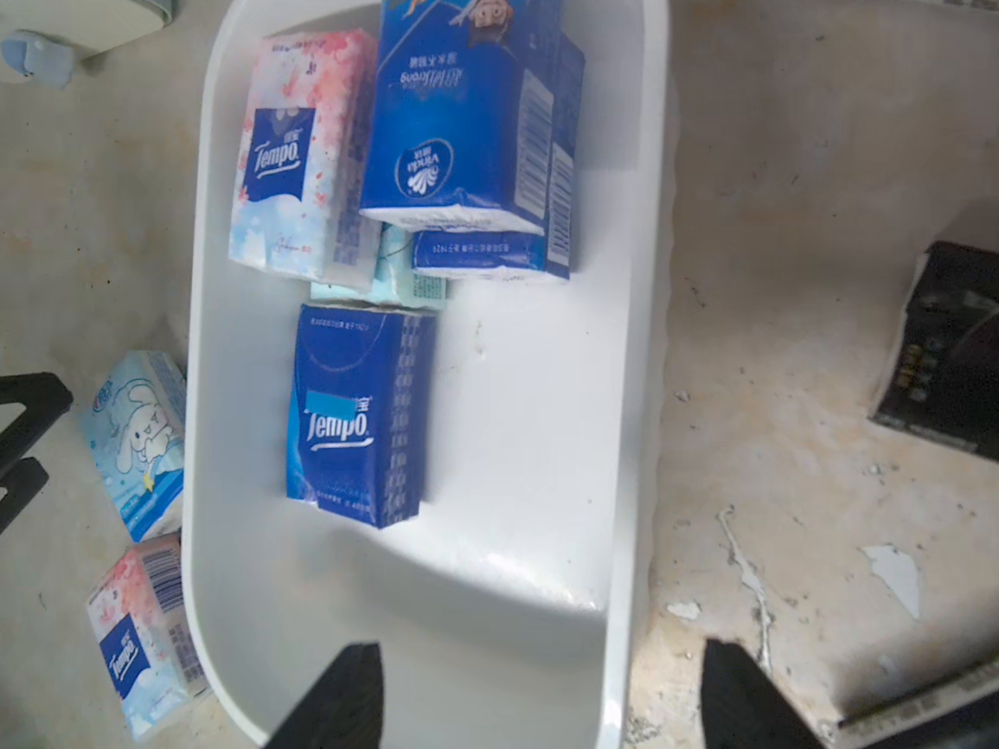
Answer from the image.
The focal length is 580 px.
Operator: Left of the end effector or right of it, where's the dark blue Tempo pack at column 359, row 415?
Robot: Hmm, left.
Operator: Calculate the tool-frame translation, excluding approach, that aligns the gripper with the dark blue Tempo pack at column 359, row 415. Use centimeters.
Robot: The gripper should go 5.8 cm to the left and 2.6 cm down.
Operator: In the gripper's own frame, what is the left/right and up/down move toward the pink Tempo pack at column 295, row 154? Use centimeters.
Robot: In the gripper's frame, pointing the fingers straight at the pink Tempo pack at column 295, row 154 calls for a shift of 7.0 cm to the left and 5.8 cm up.
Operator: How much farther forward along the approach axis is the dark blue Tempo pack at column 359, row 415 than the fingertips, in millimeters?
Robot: That'd be 115 mm.
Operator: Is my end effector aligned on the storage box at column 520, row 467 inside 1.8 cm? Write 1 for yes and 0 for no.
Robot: 0
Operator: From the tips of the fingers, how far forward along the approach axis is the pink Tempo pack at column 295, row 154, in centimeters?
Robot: Approx. 12.5 cm.
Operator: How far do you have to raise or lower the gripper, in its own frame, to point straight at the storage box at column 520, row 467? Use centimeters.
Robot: The up/down offset of the storage box at column 520, row 467 from the tool axis, in the end effector's frame, is 4.5 cm down.
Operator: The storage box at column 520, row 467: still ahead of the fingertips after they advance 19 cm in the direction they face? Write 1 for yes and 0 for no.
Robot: 0
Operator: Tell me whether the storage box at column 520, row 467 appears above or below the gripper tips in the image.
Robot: In the image, the storage box at column 520, row 467 is above the gripper tips.
